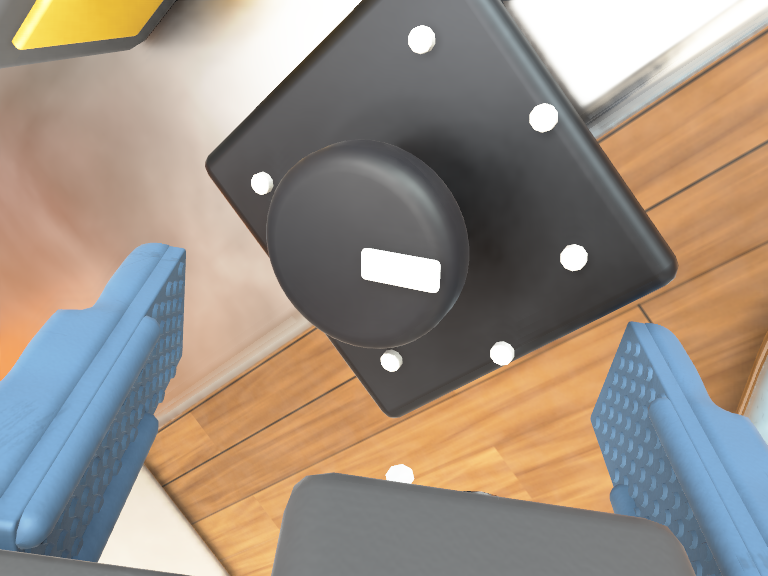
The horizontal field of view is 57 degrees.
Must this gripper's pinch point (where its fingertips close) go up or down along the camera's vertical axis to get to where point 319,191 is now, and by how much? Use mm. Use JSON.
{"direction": "up", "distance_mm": 28}

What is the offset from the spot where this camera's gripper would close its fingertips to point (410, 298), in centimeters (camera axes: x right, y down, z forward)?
(0.1, -0.9, -3.0)

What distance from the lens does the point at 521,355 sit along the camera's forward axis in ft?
0.51

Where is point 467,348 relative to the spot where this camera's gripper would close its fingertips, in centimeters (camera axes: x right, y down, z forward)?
(1.5, 0.2, 0.0)

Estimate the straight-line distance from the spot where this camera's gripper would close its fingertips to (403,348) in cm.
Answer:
0.8

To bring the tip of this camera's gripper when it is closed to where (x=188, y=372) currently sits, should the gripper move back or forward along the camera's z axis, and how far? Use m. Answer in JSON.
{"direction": "forward", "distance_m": 0.057}

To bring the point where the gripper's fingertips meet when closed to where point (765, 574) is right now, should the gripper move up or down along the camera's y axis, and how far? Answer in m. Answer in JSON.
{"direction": "down", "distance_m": 0.028}

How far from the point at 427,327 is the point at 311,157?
3.7 centimetres

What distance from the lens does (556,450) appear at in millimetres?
1242

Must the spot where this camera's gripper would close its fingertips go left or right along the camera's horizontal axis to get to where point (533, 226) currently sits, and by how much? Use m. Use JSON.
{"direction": "right", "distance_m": 0.026}

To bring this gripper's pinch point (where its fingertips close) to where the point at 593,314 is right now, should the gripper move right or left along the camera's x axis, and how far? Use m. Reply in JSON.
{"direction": "right", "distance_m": 0.038}

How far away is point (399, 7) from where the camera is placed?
0.14 m

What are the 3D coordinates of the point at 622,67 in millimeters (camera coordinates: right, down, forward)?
(44, -41, 131)

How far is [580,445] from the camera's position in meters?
1.22

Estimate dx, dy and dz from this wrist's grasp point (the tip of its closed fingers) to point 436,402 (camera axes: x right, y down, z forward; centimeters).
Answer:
(9.3, 20.1, 115.7)

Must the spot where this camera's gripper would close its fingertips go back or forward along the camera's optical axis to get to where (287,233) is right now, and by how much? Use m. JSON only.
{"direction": "back", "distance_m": 0.024}

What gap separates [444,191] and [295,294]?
0.119 feet

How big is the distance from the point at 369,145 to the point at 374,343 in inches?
1.46

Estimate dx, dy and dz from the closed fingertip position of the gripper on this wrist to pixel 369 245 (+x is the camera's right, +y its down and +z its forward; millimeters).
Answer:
(-6, -19, -31)

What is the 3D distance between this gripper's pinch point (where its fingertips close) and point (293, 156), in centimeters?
4.7
